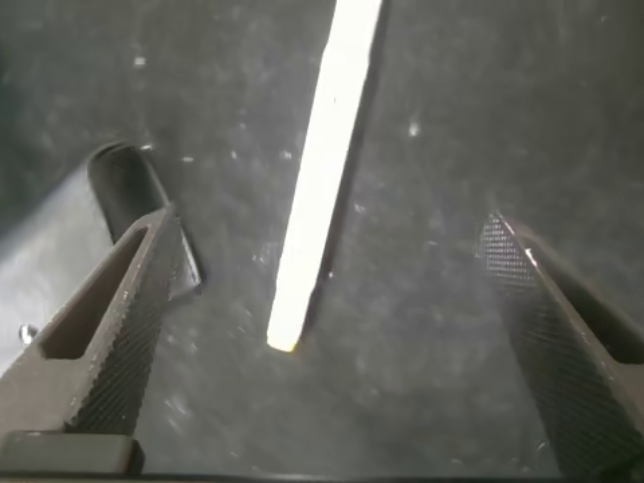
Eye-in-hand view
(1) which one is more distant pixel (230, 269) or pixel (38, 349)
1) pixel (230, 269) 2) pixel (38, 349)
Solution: 1
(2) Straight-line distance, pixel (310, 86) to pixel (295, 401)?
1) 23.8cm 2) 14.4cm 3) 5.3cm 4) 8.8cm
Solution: 2
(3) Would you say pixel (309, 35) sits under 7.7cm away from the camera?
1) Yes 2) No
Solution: 2
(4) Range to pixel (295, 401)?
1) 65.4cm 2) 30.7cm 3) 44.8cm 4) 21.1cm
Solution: 4
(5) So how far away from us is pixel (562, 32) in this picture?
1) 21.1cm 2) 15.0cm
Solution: 2
